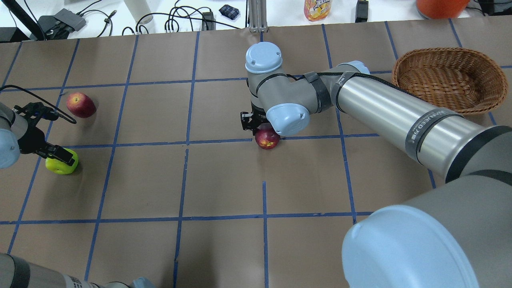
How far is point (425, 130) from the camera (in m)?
0.35
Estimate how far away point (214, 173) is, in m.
0.84
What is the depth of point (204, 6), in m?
1.26
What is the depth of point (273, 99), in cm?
54.2
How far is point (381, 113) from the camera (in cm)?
42.0
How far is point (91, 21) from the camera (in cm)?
126.4
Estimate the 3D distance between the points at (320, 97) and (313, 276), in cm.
46.1
